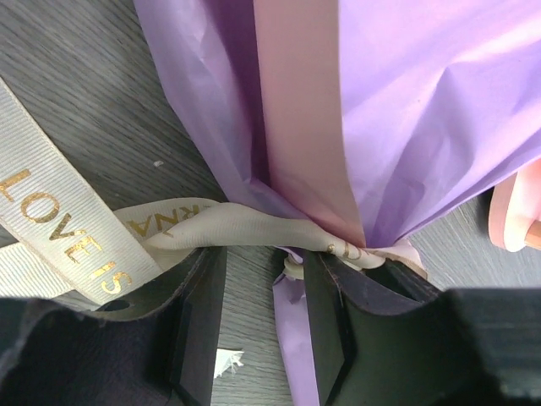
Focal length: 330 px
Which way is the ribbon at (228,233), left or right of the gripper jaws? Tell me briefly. Confirmed: left.
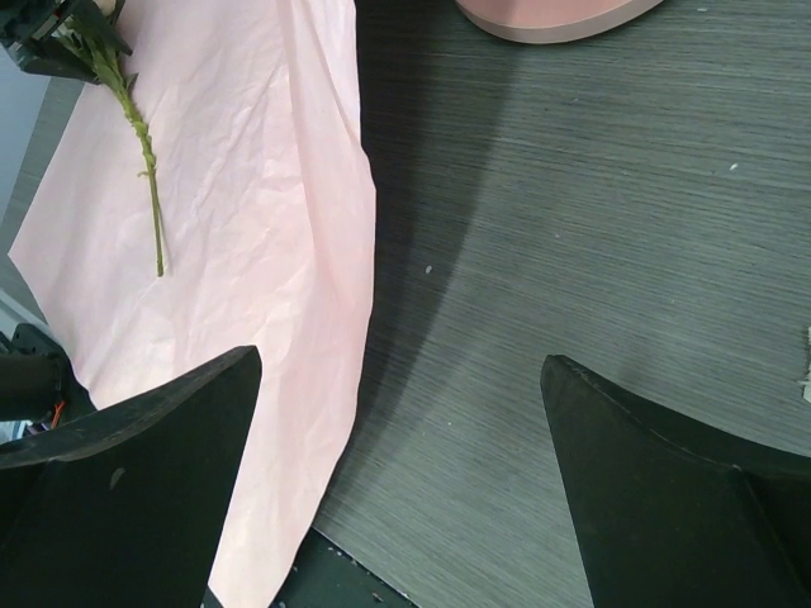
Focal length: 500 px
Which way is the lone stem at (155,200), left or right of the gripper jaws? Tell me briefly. Confirmed: left.
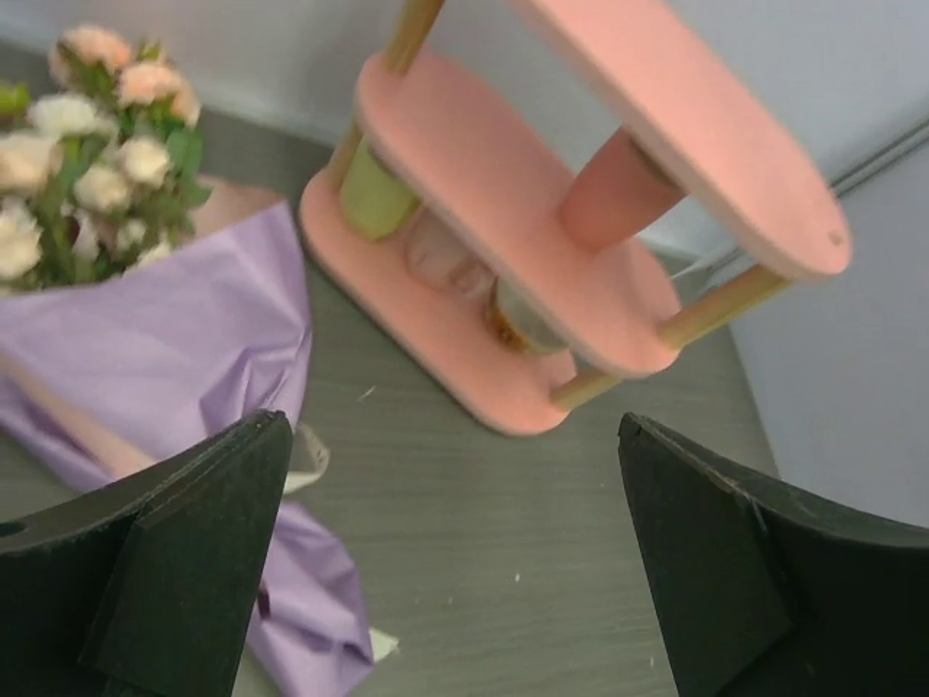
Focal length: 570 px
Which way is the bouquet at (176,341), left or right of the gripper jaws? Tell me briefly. Confirmed: left.
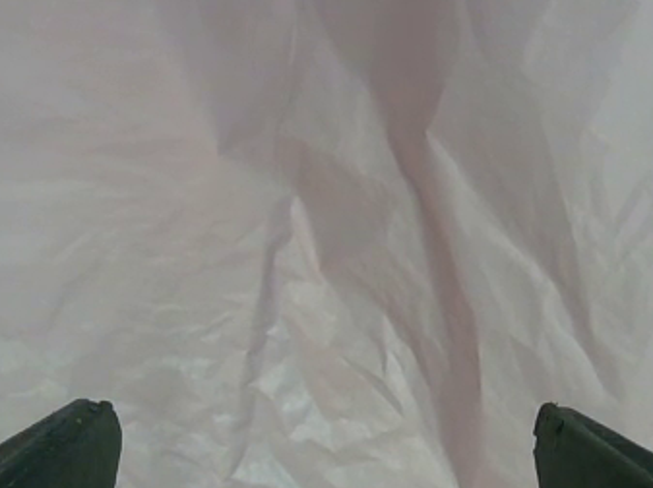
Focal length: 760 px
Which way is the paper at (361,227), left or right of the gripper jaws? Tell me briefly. Confirmed: right.
